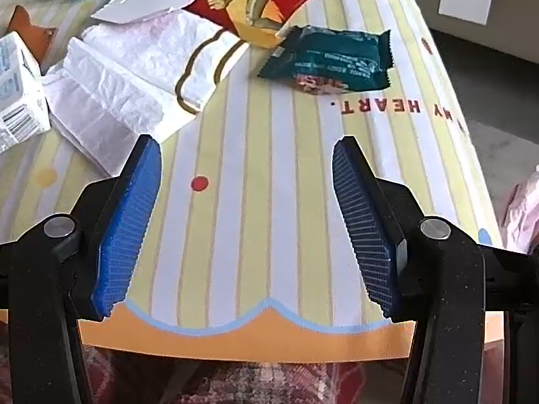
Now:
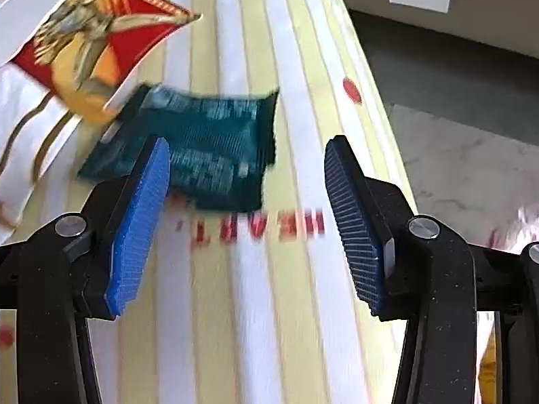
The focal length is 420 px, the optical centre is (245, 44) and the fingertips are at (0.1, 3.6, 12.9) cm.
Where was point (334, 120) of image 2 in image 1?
[419, 60]
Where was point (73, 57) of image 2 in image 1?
[243, 6]
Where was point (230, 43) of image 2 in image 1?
[351, 7]
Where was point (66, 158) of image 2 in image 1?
[242, 68]
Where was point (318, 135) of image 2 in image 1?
[412, 66]
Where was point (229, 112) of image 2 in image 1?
[363, 38]
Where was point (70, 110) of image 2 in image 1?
[241, 39]
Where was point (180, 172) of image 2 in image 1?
[340, 65]
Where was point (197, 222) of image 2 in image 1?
[344, 100]
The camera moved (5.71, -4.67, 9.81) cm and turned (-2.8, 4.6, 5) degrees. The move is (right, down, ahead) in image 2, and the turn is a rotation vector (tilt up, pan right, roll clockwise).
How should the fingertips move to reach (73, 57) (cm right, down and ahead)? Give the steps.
In image 1: (243, 6)
Lens distortion: too large to triangulate
Depth ≈ 19.7 cm
Right of the camera ≈ -8.6 cm
Down from the camera ≈ 0.7 cm
From the fingertips = (right, down, depth) − fingertips = (-8.6, 0.7, 19.7) − (0.1, 3.6, 12.9) = (-8.7, -2.9, 6.8) cm
Between the fingers? no
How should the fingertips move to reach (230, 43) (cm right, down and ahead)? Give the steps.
In image 1: (351, 7)
Lens distortion: small
Corrected for the turn = (351, 7) rotated by (2.8, -4.6, -5) degrees = (312, -21)
Shift in x = 312 − 230 = 82 px
Pixels from centre = 312 − 245 = 67 px
Depth = (focal length × move right − pixels from centre × move ahead) / shift = (420 × 5.71 − 67 × 9.81) / 82 = (2398.2 − 657.27) / 82 = 1740.93 / 82 = 21.2 cm
Right of the camera = (x − centre x) × depth / focal length = (230 − 245) × 21.2 / 420 = -0.8 cm
Down from the camera = (y − centre y) × depth / focal length = (43 − 44) × 21.2 / 420 = -0.1 cm
From the fingertips = (right, down, depth) − fingertips = (-0.8, -0.1, 21.2) − (0.1, 3.6, 12.9) = (-0.9, -3.7, 8.3) cm
Between the fingers? no
